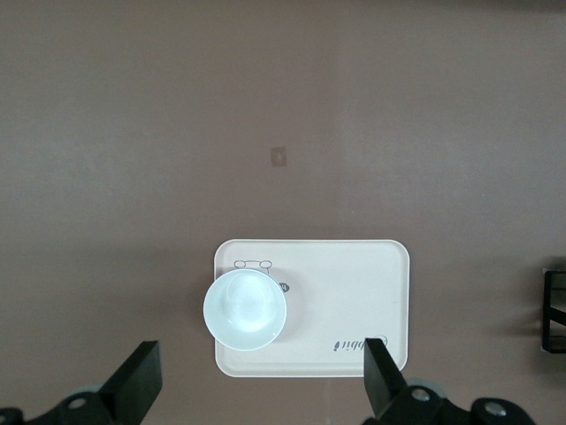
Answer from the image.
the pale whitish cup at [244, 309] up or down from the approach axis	down
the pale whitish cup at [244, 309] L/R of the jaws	left
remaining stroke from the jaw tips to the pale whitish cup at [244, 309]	35.7 cm
